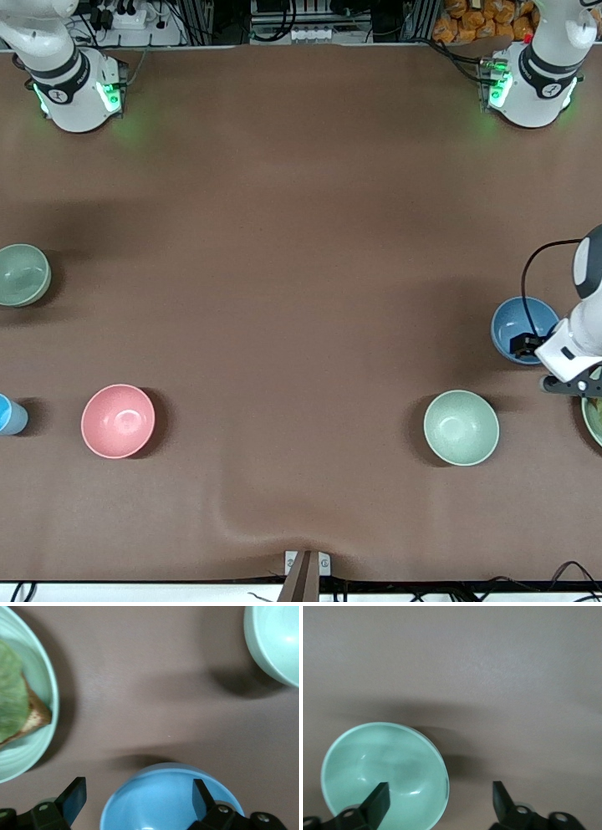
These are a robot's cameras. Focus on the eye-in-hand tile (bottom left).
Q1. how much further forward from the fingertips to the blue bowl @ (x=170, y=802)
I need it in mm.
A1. 35 millimetres

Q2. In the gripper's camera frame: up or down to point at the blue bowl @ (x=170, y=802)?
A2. down

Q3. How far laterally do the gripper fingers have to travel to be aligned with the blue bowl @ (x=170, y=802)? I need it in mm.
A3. right by 32 millimetres

